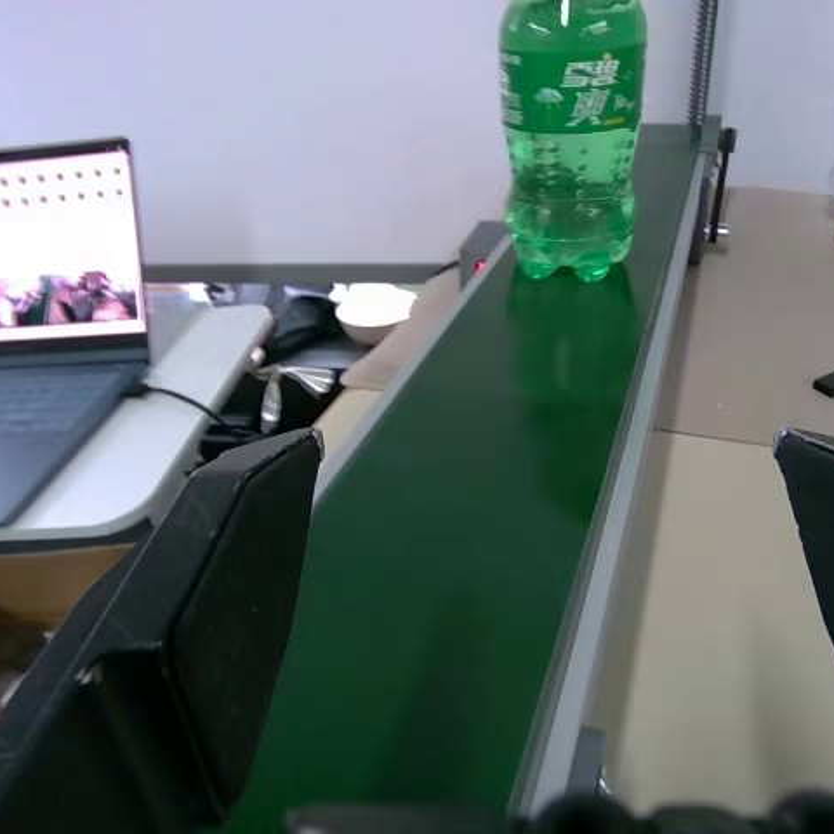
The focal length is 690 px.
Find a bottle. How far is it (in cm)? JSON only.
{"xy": [574, 52], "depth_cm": 27.2}
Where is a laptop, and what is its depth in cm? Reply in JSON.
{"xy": [40, 296], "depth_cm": 67.8}
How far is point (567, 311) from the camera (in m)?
0.304
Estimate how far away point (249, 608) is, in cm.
7.4
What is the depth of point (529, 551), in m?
0.183
